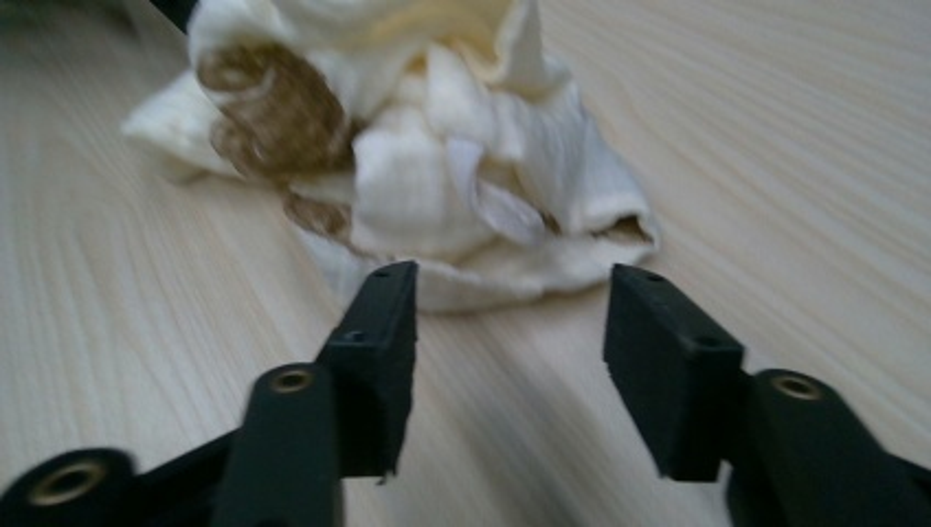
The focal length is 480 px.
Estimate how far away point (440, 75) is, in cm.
12.7
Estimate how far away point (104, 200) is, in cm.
17.3
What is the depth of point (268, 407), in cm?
6.1
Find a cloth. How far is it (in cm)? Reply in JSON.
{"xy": [440, 165], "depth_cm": 11.7}
